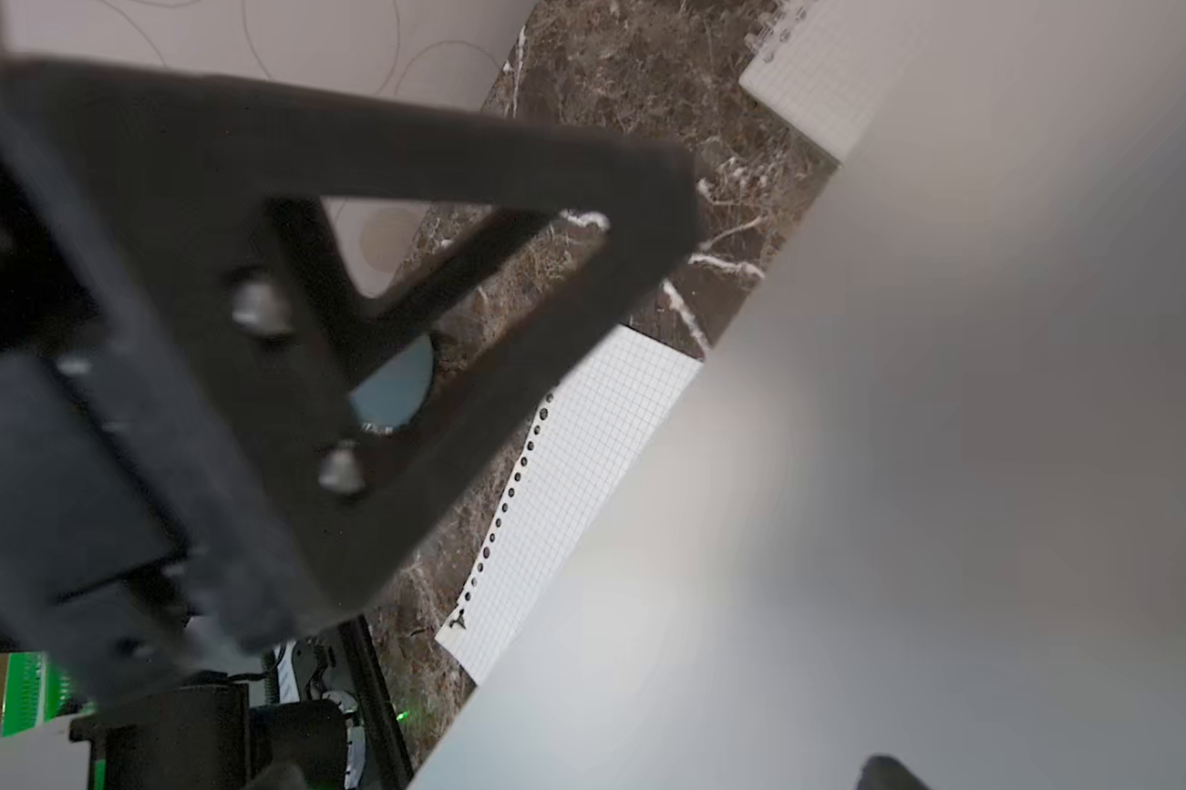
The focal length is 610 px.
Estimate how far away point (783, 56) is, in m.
0.283
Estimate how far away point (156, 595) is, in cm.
7.8
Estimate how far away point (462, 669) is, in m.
0.362
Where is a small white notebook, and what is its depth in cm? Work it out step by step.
Pixel: (519, 569)
Opposite edges: (443, 645), (652, 339)
Size in the image = √((652 − 443)² + (645 − 339)²) = 371 px
Real size ≈ 21.1 cm
Depth = focal length × real size / size in the image = 610 × 21.1 / 371 = 34.7 cm
